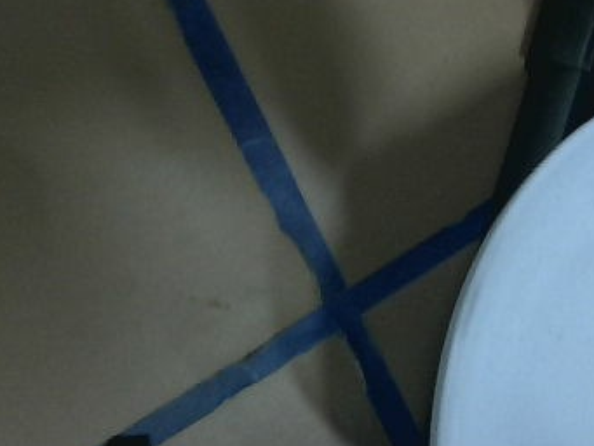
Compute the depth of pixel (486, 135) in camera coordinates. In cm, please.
~24.3 centimetres

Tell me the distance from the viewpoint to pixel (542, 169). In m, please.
~0.216 metres

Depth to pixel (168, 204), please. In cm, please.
~21.9 centimetres

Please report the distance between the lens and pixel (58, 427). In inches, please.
~8.9 inches

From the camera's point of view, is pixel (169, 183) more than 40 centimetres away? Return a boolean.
False

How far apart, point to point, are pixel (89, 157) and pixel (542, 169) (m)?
~0.120 metres

